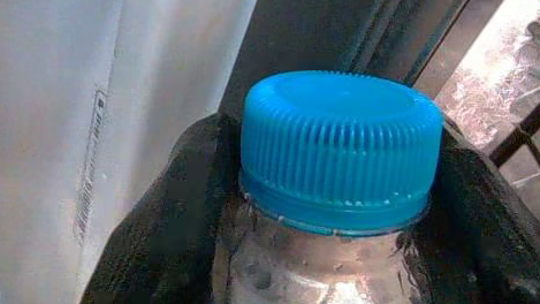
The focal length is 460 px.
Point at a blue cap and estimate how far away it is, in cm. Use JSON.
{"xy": [339, 137], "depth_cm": 6.4}
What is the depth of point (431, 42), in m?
0.092
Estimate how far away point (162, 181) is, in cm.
7.3
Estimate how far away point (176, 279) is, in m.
0.061
